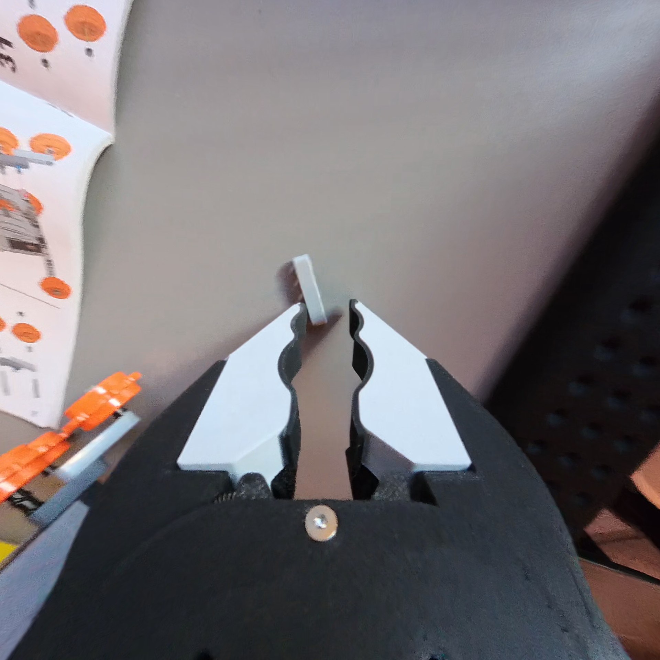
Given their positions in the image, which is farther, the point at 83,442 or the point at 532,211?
the point at 83,442

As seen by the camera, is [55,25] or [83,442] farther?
[83,442]

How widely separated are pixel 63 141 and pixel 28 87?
0.031 meters

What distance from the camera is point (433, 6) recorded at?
12.0cm

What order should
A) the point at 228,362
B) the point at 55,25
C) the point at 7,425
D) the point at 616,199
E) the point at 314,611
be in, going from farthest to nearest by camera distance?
the point at 7,425 → the point at 616,199 → the point at 55,25 → the point at 228,362 → the point at 314,611

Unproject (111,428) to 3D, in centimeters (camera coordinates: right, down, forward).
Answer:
(-11.8, 5.3, 14.9)

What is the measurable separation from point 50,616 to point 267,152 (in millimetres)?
163

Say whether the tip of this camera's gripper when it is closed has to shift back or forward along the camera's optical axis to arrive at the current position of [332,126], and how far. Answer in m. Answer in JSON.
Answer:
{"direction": "back", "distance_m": 0.019}

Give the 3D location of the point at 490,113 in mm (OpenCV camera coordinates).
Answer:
(76, -103, 132)

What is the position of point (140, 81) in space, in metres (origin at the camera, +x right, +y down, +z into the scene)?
(-0.088, -0.116, 0.129)

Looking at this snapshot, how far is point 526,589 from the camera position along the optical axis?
42mm

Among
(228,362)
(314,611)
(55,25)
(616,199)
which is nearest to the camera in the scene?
(314,611)

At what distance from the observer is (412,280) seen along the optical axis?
155 millimetres

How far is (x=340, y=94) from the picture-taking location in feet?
0.427

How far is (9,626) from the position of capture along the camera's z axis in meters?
0.093

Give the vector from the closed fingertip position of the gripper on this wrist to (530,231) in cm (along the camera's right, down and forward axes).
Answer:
(10.7, -3.8, -0.6)

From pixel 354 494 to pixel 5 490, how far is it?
0.594 ft

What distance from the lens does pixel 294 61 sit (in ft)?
0.416

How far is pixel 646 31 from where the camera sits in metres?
0.122

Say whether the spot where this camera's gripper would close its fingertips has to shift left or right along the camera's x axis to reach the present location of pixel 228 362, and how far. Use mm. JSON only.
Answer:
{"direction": "left", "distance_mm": 34}

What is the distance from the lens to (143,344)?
16.7 centimetres

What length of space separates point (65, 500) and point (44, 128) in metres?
0.171

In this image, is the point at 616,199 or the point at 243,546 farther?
the point at 616,199

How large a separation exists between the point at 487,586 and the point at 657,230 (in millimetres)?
173

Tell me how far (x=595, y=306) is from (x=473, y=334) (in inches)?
2.20

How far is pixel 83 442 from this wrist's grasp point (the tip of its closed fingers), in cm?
19.2

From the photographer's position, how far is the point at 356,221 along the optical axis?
14.7 centimetres
